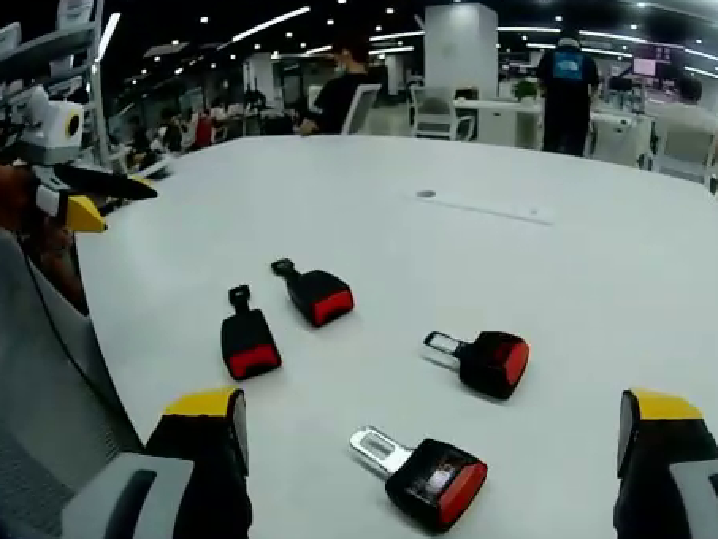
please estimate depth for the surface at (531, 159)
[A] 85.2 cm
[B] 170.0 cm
A
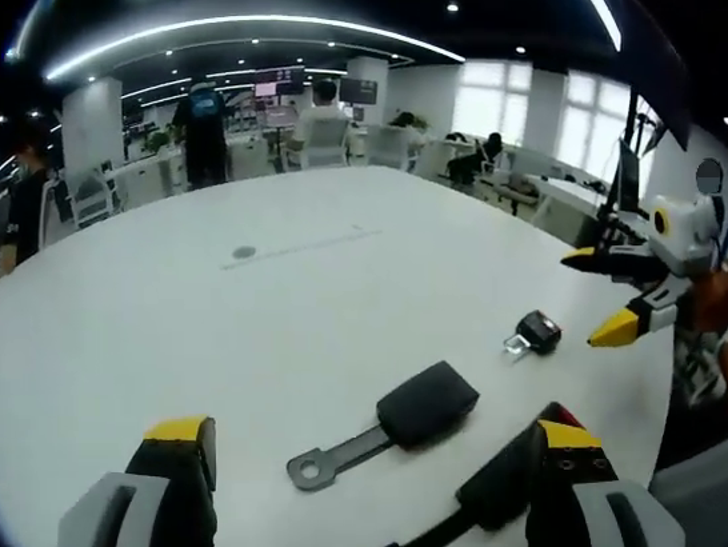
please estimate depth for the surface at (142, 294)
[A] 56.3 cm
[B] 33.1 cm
B
